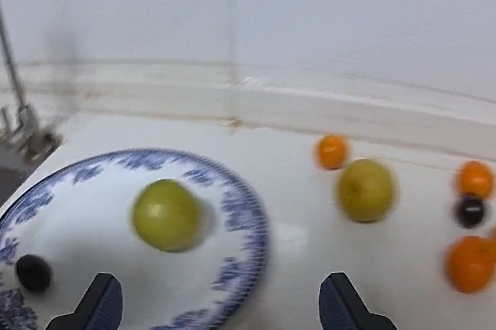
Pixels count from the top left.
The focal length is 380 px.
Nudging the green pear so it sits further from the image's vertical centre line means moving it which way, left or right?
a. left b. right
a. left
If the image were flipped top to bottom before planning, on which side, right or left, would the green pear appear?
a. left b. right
a. left
